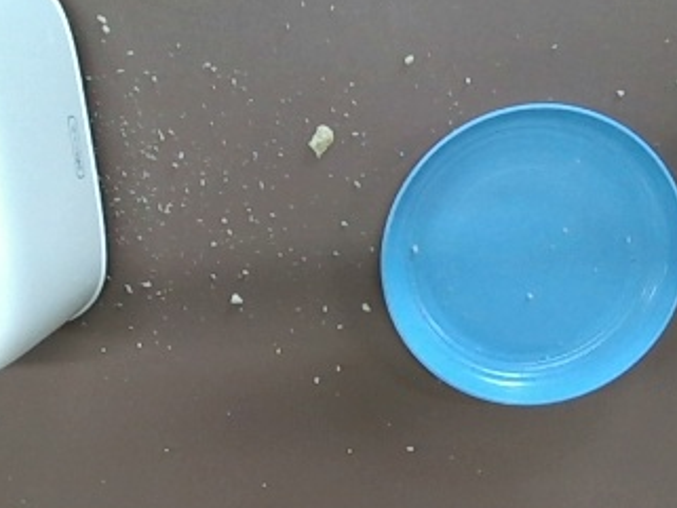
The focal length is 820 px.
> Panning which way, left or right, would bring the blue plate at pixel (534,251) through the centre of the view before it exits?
Right
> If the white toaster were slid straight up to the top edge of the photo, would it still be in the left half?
Yes
